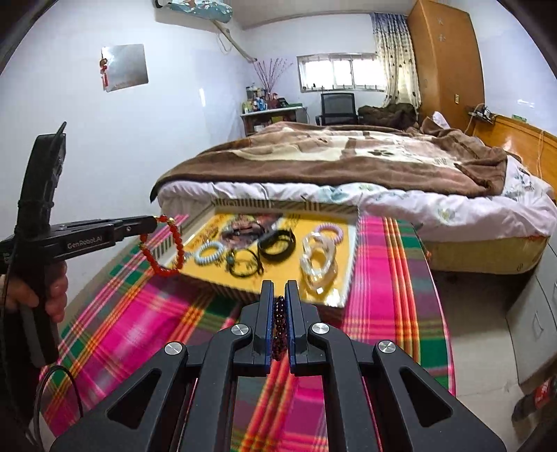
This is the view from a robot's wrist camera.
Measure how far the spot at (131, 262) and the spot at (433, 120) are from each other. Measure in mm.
Roughly 2190 mm

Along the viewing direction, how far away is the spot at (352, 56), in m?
Roughly 1.910 m

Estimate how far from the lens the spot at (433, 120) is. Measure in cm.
Roughly 130.2 cm

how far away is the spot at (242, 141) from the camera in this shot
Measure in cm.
Roughly 112.7 cm

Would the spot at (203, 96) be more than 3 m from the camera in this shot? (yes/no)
No

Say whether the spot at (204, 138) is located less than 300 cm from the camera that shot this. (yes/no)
Yes

